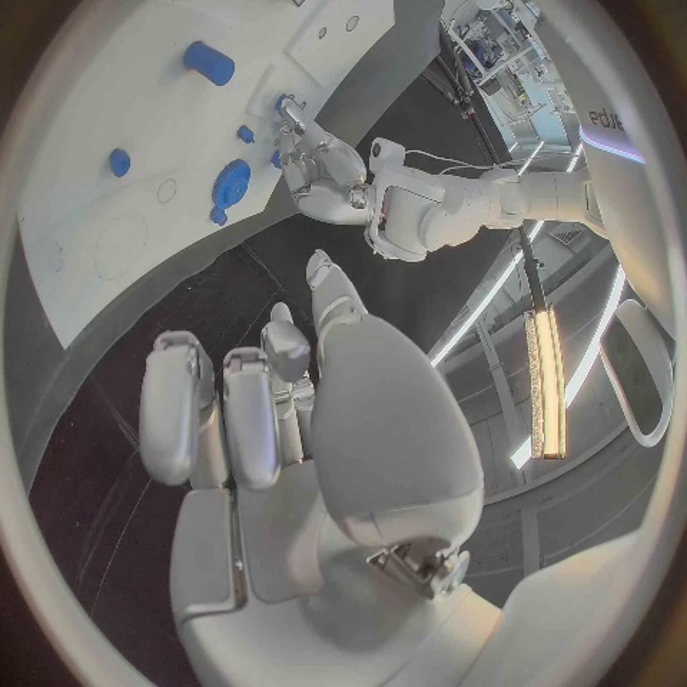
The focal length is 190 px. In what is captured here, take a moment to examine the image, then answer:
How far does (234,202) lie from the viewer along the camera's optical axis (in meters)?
0.22

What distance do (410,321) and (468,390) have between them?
6.739 feet

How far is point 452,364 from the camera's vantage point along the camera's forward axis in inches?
108.94

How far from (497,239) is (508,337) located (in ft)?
6.98

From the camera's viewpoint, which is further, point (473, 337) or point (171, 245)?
point (473, 337)

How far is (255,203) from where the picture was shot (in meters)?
0.33

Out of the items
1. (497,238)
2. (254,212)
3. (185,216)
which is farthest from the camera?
(497,238)

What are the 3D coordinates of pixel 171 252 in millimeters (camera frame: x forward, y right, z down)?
(189, -220, -97)

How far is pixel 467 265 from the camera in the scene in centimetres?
110.6

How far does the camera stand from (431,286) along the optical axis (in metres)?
1.17

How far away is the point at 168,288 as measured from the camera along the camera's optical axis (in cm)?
23.3

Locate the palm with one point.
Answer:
(279,543)

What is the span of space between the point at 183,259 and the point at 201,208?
8.0cm

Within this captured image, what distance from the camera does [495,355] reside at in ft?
6.80

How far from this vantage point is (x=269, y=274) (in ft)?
2.59

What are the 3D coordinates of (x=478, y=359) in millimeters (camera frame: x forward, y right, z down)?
(2539, 2222, 207)

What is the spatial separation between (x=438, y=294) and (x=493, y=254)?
521mm

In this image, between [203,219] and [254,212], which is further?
[254,212]
